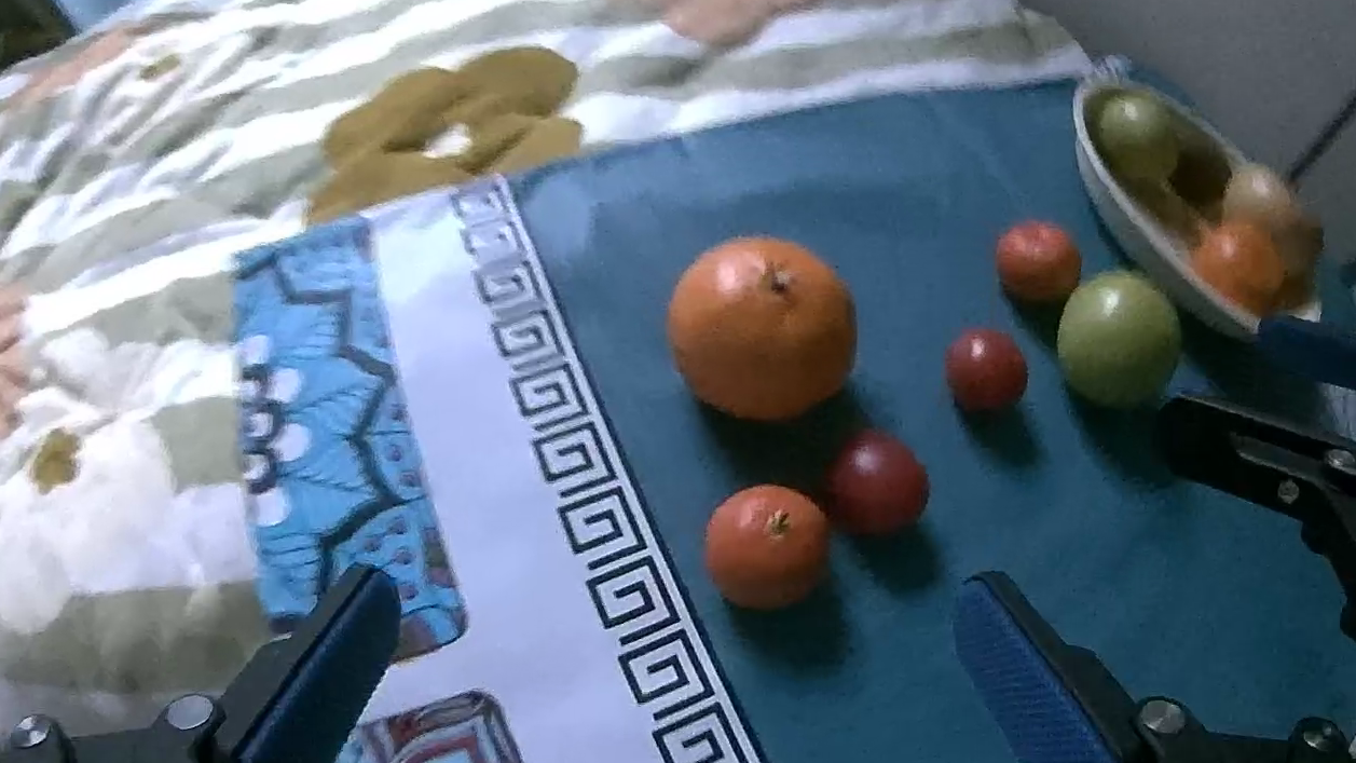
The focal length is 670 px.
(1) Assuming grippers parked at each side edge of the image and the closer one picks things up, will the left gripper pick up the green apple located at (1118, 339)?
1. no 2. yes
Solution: 1
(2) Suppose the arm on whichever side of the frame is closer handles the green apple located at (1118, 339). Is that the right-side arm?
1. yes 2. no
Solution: 1
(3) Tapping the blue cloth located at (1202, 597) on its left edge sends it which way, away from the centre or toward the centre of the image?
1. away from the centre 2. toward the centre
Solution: 1
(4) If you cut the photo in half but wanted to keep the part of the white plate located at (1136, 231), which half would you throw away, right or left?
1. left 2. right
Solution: 1
